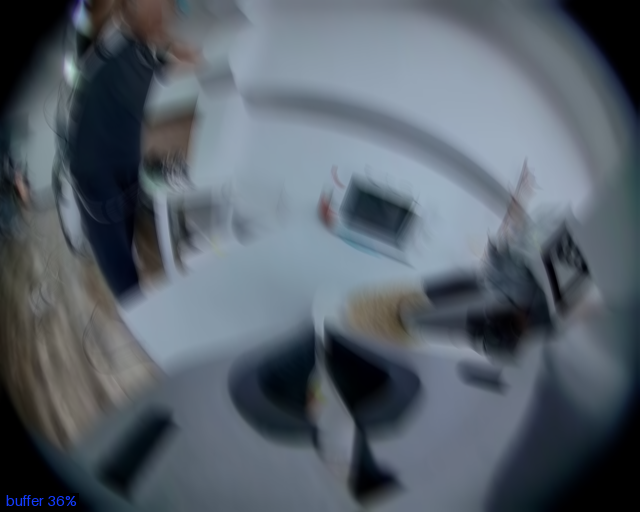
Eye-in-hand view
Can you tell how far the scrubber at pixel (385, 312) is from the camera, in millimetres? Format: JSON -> {"value_mm": 142}
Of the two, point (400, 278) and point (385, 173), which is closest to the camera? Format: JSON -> {"value": "point (400, 278)"}
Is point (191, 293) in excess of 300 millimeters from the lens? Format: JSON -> {"value": false}
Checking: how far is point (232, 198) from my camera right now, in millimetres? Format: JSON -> {"value_mm": 888}
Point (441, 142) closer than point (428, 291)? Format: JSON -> {"value": false}
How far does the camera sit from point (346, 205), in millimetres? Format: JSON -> {"value_mm": 589}
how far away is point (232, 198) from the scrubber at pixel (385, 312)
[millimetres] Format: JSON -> {"value_mm": 1083}
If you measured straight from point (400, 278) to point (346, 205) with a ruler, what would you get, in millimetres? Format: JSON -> {"value_mm": 345}
